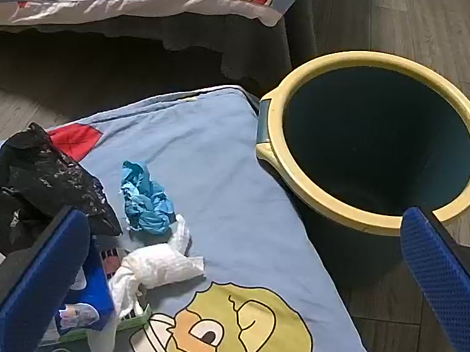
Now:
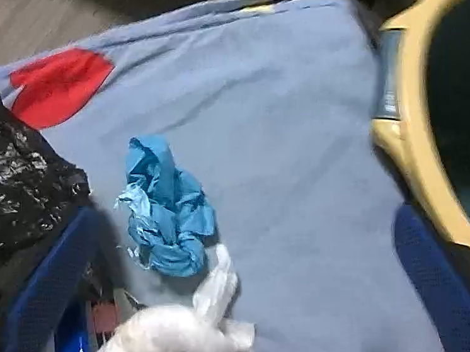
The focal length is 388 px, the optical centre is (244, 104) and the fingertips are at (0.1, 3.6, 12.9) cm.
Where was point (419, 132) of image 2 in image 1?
[281, 146]
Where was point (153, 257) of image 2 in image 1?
[141, 220]
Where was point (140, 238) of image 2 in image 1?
[134, 209]
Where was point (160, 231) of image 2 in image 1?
[145, 205]
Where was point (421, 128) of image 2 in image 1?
[282, 144]
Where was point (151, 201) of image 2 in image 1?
[139, 191]
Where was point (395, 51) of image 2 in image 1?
[266, 110]
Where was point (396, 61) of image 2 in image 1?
[267, 115]
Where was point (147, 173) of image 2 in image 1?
[134, 180]
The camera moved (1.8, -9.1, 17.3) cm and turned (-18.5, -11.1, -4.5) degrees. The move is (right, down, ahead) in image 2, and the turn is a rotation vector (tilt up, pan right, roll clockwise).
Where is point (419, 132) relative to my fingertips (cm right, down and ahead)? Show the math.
Match in image 1: (281, 146)
Lens distortion: significant, but it mostly cancels in the depth
With the camera's turn undone = (281, 146) rotated by (18.5, 11.1, 4.5) degrees = (363, 24)
Parallax in y = 24 - 132 = -108 px
Pixels from centre = 24 - 104 = -80 px
Depth = (focal length · move down - pixels from centre · move ahead) / parallax = (388 · (-9.1) - (-80) · 17.3) / (-108) = (-3530.8 - (-1384)) / (-108) = -2146.8 / (-108) = 19.9 cm
Right of the camera ≈ 9.7 cm
Down from the camera ≈ 1.5 cm
From the fingertips = (right, down, depth) - fingertips = (9.7, 1.5, 19.9) - (0.1, 3.6, 12.9) = (9.6, -2.1, 7.0) cm
Is that point where the fingertips would close? no
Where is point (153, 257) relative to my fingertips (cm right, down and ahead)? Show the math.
Match in image 1: (141, 220)
Lens distortion: significant, but it mostly cancels in the depth
With the camera's turn undone = (141, 220) rotated by (18.5, 11.1, 4.5) degrees = (218, 85)
Parallax in y = 85 - 257 = -172 px
Pixels from centre = 85 - 104 = -19 px
Depth = (focal length · move down - pixels from centre · move ahead) / parallax = (388 · (-9.1) - (-19) · 17.3) / (-172) = (-3530.8 - (-328.7)) / (-172) = -3202.1 / (-172) = 18.6 cm
Right of the camera ≈ -4.7 cm
Down from the camera ≈ 7.9 cm
From the fingertips = (right, down, depth) - fingertips = (-4.7, 7.9, 18.6) - (0.1, 3.6, 12.9) = (-4.8, 4.3, 5.7) cm
Is that point where the fingertips would close? no
